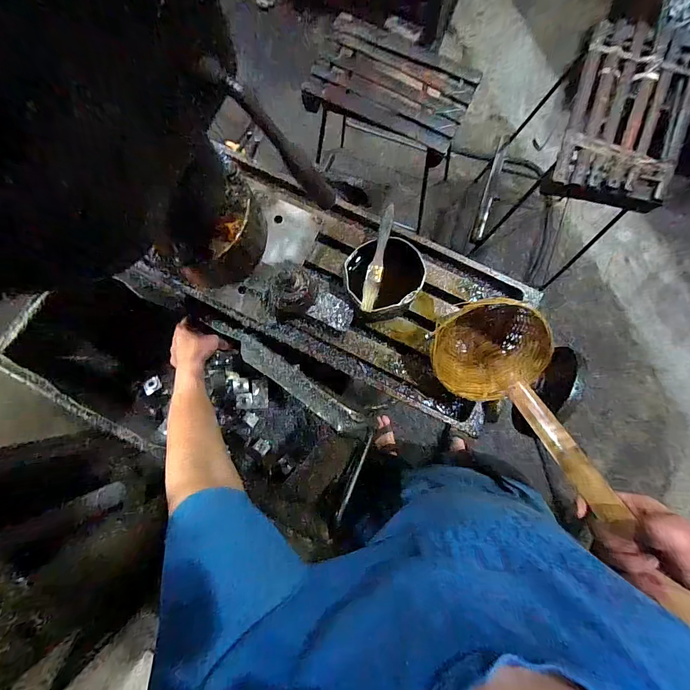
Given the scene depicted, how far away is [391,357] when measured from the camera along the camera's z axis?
0.50 meters

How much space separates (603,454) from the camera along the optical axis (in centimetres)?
134.3

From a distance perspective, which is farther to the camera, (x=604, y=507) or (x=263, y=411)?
(x=263, y=411)

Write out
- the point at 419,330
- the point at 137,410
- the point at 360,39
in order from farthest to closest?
the point at 360,39 → the point at 137,410 → the point at 419,330

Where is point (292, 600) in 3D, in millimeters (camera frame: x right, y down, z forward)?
(-37, 183, 242)

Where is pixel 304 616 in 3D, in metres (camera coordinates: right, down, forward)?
(-0.027, 0.183, 0.229)

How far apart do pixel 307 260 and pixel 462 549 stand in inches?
16.06

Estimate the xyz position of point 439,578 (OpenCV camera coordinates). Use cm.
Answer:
(7.5, 18.4, 26.8)

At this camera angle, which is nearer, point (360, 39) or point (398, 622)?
point (398, 622)

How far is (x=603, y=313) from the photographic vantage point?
1331 millimetres

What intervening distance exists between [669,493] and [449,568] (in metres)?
1.60

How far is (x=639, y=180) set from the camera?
2.371 feet

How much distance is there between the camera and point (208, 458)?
382mm

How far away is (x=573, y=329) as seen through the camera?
137.0 cm

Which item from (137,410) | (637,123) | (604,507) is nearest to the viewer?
(604,507)

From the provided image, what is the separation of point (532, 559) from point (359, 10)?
197.3 centimetres

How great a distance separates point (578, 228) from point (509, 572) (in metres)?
1.53

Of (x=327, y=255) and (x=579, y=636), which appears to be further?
(x=327, y=255)

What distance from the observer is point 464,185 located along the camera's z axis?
4.610 feet

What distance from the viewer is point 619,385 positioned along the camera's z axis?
4.300 feet

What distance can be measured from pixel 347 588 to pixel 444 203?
4.859ft

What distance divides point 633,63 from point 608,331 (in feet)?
2.93

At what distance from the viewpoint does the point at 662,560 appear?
0.30 metres
